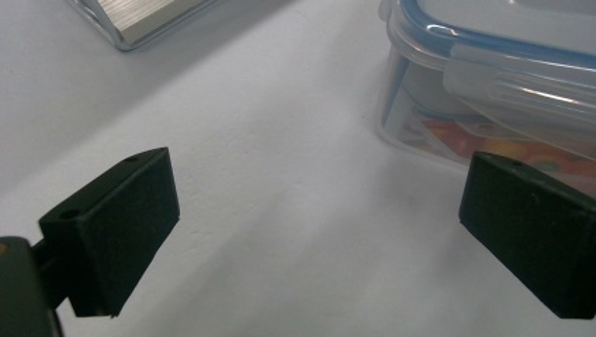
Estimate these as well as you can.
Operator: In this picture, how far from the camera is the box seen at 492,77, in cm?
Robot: 9.4
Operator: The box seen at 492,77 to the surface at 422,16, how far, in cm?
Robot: 3.0
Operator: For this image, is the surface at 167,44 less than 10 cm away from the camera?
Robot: No.
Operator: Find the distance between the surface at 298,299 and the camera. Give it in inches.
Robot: 4.6
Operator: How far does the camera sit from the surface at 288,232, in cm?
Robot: 12.9
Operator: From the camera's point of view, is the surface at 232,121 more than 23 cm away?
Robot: No.
